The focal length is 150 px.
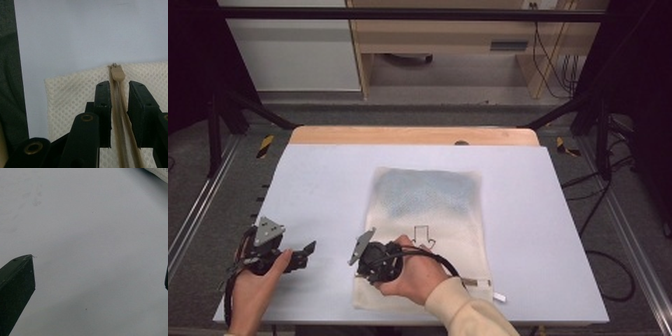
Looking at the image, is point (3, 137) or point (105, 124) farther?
point (3, 137)

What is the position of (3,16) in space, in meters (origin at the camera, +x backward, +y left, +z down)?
(-0.859, 0.417, -0.353)

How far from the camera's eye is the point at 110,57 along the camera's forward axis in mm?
161

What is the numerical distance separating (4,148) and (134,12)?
0.242 metres

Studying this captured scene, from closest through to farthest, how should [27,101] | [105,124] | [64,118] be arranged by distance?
[105,124] → [64,118] → [27,101]

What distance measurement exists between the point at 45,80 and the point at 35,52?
0.035 metres

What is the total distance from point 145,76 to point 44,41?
11.4 centimetres

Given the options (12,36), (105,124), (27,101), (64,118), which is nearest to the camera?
(105,124)

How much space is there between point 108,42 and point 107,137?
0.374ft

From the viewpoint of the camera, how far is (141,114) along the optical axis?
0.073 metres

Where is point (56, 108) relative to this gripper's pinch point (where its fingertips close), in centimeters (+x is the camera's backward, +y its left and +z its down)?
(-3.1, 4.9, 1.6)

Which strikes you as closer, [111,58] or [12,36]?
[111,58]

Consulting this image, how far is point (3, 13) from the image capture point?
86.3cm

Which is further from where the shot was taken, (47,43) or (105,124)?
(47,43)

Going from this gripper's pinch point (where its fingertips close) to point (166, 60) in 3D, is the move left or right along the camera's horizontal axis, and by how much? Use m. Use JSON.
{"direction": "right", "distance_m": 0.066}

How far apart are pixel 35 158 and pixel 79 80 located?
96mm

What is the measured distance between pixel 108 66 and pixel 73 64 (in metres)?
0.038

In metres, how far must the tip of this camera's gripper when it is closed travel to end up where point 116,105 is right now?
0.022

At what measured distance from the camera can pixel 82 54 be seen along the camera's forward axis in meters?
0.164

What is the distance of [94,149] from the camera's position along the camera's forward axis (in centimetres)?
5.2

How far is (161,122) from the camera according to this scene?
0.063 metres

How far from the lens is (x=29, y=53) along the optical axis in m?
0.169

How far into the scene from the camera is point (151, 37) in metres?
0.163

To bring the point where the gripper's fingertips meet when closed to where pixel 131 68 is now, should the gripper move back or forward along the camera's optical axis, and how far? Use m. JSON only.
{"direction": "forward", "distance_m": 0.042}

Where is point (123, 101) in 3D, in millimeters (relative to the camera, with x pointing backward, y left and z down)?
(-127, -34, 15)

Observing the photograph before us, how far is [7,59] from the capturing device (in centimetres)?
25.0

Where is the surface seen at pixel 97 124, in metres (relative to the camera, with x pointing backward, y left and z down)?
(-0.067, -0.006, 0.018)
